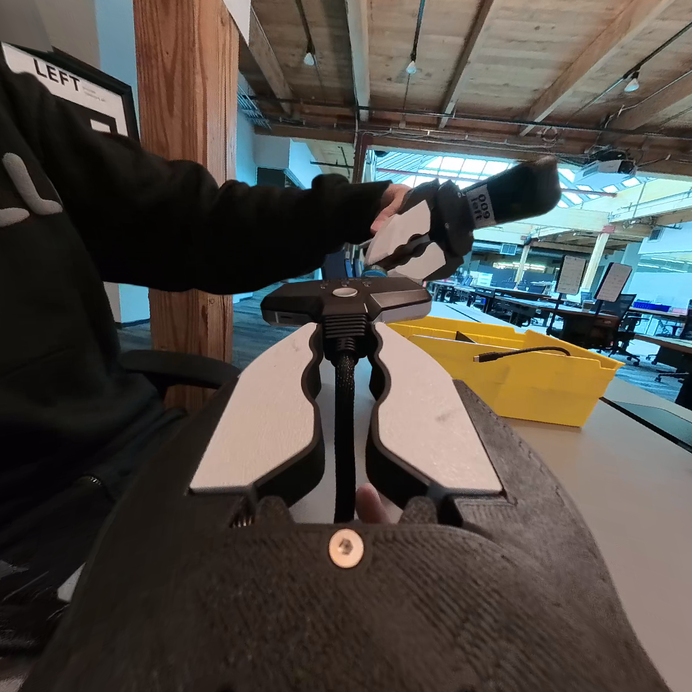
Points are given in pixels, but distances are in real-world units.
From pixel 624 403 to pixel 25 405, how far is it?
830 millimetres

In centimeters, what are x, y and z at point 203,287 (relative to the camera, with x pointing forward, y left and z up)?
(41.9, 20.5, 8.4)

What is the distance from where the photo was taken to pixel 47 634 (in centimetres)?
12.7

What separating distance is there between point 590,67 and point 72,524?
4959mm

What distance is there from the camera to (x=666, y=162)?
4.433m

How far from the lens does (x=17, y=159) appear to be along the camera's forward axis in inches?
10.33

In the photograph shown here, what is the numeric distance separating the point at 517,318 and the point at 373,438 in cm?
453.3

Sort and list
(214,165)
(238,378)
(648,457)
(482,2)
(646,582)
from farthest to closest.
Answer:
(482,2) → (214,165) → (648,457) → (646,582) → (238,378)

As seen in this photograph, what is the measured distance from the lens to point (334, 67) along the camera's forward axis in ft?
12.929

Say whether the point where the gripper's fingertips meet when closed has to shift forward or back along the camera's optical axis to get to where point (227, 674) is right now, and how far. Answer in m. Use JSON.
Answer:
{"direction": "back", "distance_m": 0.107}

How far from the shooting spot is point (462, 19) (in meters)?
2.964

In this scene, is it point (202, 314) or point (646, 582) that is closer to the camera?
point (646, 582)

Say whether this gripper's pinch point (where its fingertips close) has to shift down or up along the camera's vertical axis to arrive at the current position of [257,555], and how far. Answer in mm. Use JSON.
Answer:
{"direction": "down", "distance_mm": 43}

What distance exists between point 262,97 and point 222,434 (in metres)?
5.735

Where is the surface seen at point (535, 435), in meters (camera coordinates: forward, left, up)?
(0.371, -0.242, -0.114)

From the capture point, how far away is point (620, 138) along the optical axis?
4.313m

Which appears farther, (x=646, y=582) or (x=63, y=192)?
(x=63, y=192)

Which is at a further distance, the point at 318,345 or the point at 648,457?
the point at 648,457

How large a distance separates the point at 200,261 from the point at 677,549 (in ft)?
1.799

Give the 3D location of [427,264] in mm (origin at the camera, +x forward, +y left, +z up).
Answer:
(274, -77, 77)

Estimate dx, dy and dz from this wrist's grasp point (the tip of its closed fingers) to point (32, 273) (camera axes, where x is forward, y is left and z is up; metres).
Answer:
(0.119, 0.284, 0.058)

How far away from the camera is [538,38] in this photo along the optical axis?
306.0cm

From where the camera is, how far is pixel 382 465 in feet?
0.235

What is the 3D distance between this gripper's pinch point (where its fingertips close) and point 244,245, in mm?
292

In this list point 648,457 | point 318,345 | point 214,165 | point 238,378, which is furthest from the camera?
point 214,165

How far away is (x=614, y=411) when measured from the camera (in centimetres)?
49.1

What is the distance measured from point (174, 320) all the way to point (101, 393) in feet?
1.905
